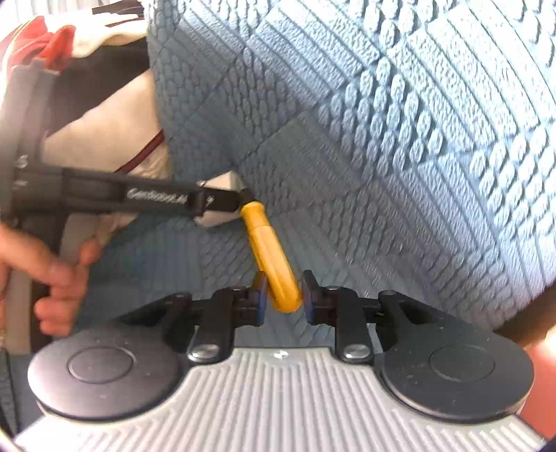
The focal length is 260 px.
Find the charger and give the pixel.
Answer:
[222, 183]

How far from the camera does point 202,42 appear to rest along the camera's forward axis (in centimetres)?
14.7

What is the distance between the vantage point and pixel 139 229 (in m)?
0.251

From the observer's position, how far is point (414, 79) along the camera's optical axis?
0.300 ft

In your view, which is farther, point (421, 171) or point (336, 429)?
point (421, 171)

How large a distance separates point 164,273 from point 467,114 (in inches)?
10.07

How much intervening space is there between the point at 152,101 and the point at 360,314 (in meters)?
0.246

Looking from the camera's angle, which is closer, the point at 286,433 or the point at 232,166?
the point at 286,433

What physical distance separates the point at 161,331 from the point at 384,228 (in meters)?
0.136

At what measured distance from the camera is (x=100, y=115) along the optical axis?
175mm

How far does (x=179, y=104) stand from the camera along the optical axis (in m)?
0.195

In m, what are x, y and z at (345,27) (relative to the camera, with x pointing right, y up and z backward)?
(0.030, 0.088, -0.094)

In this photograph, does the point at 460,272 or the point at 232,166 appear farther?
the point at 232,166

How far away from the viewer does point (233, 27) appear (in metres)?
0.126

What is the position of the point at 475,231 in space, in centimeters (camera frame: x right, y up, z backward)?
(10.3, -0.8, -10.9)

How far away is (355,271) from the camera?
193 mm

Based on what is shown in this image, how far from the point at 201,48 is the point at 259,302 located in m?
0.171

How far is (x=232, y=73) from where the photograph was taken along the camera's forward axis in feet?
0.496

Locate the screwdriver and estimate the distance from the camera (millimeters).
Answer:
[268,243], 142 millimeters
